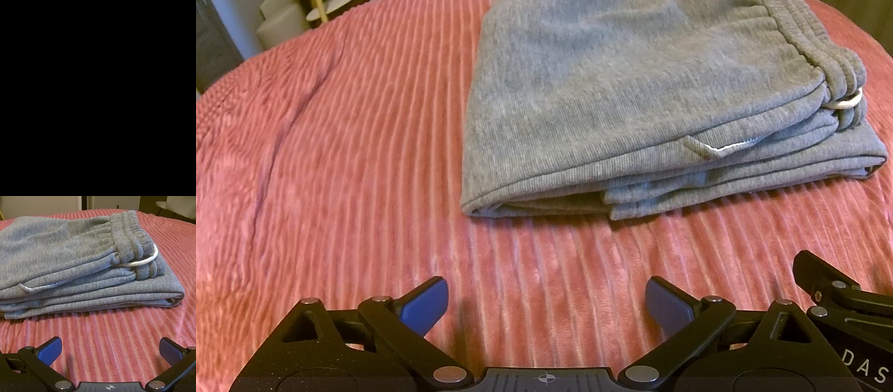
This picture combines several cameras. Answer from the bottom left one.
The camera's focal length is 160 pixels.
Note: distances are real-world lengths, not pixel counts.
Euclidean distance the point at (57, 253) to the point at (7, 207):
84.9 inches
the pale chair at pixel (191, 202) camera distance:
41.8 inches
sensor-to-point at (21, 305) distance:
7.7 inches
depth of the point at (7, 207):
64.1 inches
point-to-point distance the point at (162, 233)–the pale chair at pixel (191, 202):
43.6 inches
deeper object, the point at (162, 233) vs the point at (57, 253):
The point at (162, 233)
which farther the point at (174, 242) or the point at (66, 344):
The point at (174, 242)
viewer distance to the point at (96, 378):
6.0 inches
